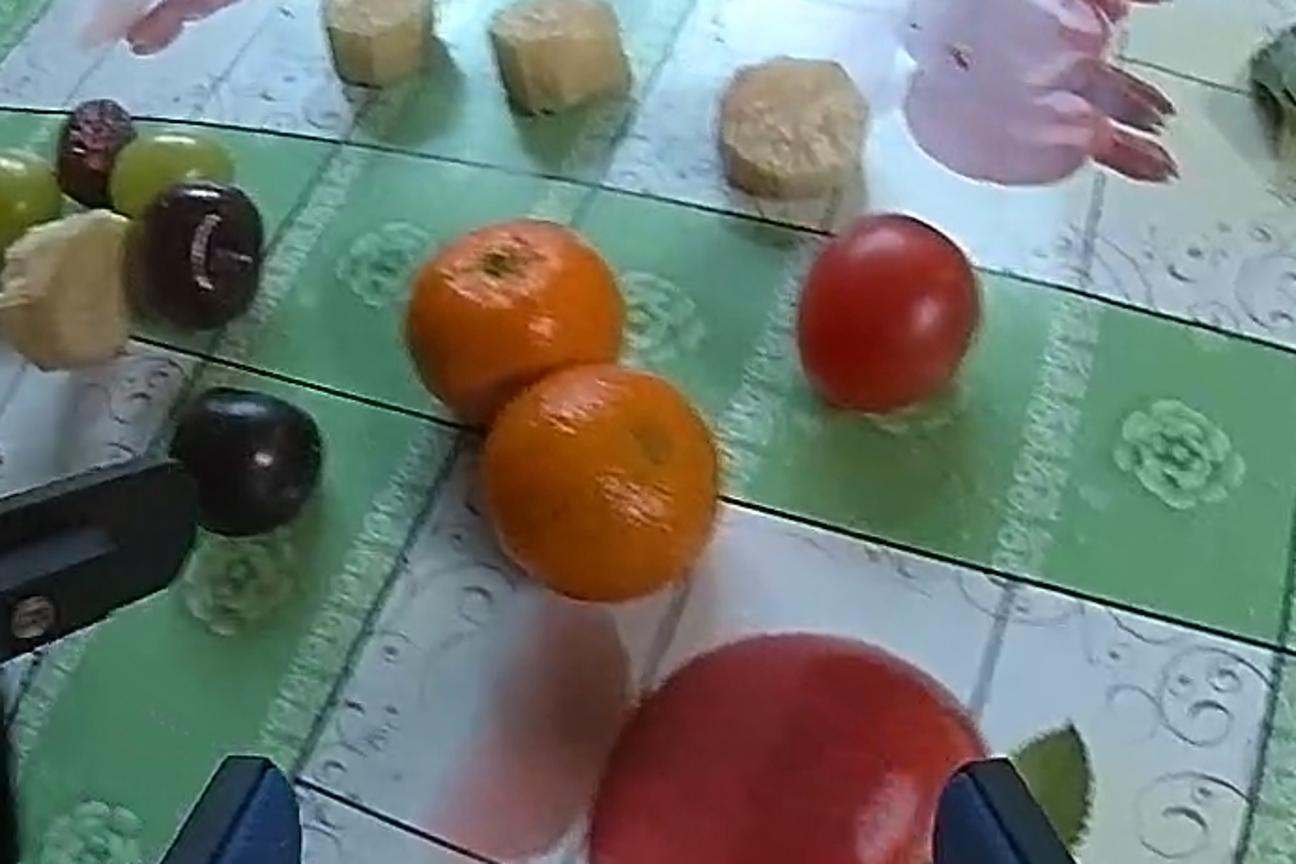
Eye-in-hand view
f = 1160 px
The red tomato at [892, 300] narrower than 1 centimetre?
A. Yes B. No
B.
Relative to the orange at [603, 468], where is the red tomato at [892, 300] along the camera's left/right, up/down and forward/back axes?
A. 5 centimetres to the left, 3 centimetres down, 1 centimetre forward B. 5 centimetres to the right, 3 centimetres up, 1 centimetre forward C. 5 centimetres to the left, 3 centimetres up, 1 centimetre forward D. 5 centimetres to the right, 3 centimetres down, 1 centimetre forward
B.
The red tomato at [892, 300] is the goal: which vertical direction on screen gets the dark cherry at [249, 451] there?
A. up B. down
A.
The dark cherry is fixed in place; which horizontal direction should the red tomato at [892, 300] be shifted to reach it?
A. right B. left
B.
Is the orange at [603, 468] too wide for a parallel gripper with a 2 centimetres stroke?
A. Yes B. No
A.
